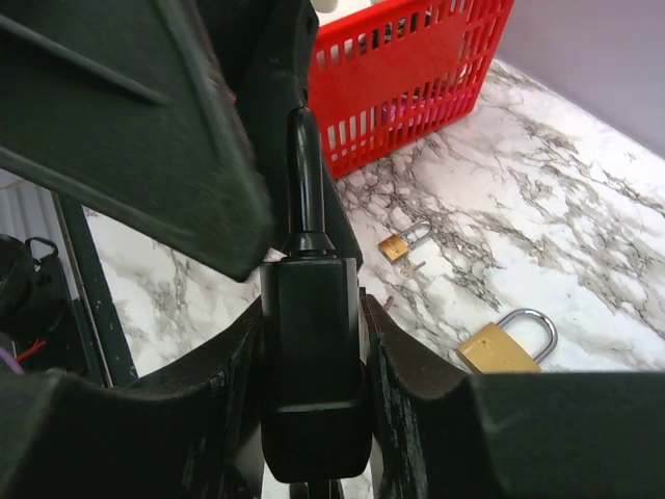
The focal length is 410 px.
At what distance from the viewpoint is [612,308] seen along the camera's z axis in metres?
0.438

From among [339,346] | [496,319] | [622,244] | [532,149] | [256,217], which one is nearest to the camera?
[256,217]

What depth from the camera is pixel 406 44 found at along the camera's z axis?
43.6 cm

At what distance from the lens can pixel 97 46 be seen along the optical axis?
0.076 m

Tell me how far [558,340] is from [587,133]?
1.082 ft

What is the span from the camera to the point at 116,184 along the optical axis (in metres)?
0.075

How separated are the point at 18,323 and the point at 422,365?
53.2 centimetres

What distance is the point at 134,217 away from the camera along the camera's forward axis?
74 millimetres

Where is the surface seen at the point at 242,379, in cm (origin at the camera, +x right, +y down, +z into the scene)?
(-2.1, 2.9, 9.3)

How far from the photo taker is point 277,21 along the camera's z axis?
169mm

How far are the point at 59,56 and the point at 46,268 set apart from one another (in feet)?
1.911

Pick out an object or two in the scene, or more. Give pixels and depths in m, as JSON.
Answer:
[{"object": "black padlock", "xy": [309, 311], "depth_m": 0.091}, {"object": "key", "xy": [414, 268], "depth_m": 0.491}]

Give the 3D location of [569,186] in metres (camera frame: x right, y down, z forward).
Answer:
(0.309, -0.086, 0.532)

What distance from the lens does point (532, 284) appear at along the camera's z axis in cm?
46.3

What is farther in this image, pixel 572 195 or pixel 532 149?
pixel 532 149

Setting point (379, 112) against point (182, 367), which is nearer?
point (182, 367)

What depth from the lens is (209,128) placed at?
0.238ft

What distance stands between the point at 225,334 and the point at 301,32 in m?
0.133
